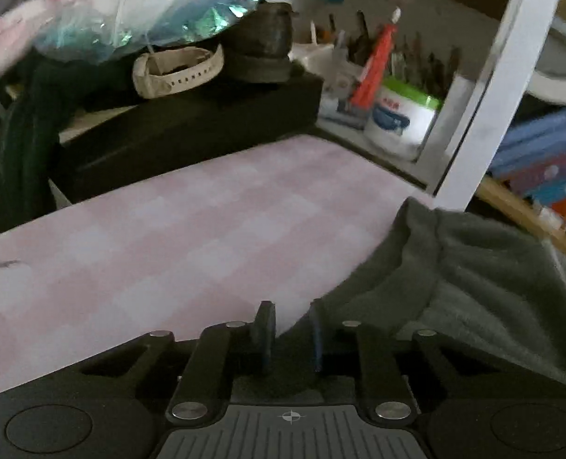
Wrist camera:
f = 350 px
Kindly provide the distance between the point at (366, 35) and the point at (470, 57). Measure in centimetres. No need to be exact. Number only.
20
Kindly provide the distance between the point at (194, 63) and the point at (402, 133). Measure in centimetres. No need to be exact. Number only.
27
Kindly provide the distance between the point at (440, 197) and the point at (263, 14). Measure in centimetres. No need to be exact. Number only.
28
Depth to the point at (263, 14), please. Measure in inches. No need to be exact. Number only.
12
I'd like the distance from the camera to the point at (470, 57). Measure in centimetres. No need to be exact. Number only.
51
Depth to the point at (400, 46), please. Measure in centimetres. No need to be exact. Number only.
52
